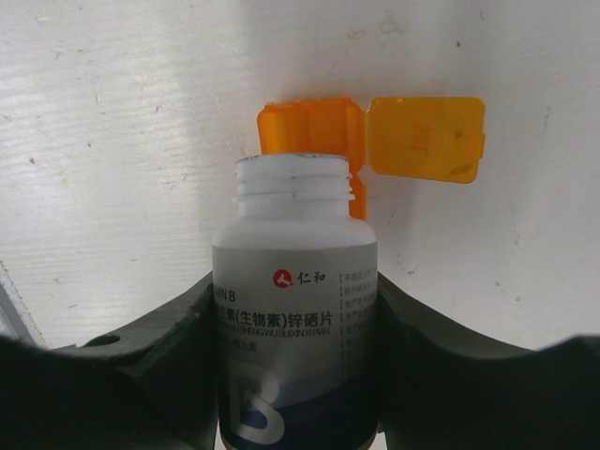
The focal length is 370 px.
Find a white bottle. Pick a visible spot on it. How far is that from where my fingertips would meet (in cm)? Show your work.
Where the fingertips would meet: pixel (297, 271), depth ~ 14.9 cm
White bottle: pixel (294, 262), depth ~ 9.1 cm
Ahead = object depth - fingertip depth = 9.1 - 14.9 = -5.8 cm
Right of the fingertips ~ 0.0 cm
Down from the fingertips ~ -0.9 cm
Distance = sqrt(ahead**2 + right**2 + down**2) = sqrt((-5.8)**2 + 0.0**2 + (-0.9)**2) = 5.9 cm
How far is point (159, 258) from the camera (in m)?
0.19
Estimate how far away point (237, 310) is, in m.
0.10
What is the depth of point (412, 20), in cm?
13.8
